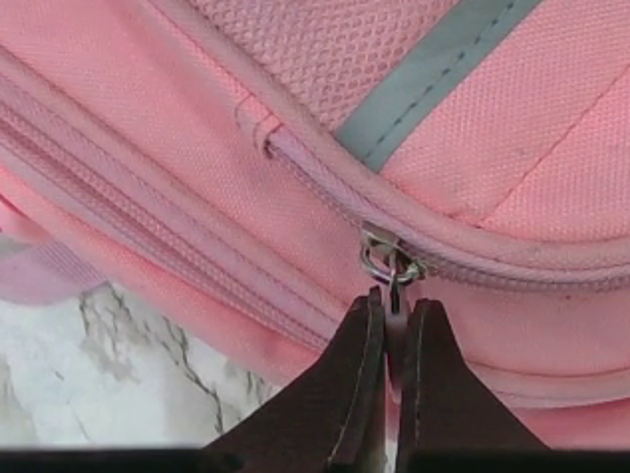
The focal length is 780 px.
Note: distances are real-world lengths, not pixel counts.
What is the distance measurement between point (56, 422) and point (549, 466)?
0.907 ft

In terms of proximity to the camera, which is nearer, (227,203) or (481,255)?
(481,255)

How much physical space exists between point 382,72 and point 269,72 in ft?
0.064

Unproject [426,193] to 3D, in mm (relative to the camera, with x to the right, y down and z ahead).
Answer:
(18, -7, 127)

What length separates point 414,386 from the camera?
99 millimetres

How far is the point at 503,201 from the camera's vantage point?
12.5 centimetres

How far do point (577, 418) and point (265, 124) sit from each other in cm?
9.6

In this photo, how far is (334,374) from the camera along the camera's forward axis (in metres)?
0.105

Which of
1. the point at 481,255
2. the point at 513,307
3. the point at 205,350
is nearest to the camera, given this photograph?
the point at 481,255

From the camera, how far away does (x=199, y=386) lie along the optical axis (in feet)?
0.897

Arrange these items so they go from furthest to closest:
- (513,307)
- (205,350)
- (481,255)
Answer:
(205,350) > (513,307) > (481,255)

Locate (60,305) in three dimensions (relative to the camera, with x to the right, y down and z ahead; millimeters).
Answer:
(-86, 23, 283)

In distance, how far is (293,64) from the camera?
0.442ft

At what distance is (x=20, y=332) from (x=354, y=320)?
0.190m

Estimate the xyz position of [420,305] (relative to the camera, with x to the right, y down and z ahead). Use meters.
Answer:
(0.019, 0.012, 0.137)

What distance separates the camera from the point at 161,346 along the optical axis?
0.905ft

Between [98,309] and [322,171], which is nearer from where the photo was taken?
[322,171]

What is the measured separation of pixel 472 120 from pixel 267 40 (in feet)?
0.125

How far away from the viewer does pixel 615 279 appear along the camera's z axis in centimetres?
12.4

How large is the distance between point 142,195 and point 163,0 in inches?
1.60

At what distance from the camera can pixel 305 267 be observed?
157 millimetres

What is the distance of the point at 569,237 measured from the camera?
12.3 centimetres

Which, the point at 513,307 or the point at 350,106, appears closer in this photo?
the point at 350,106
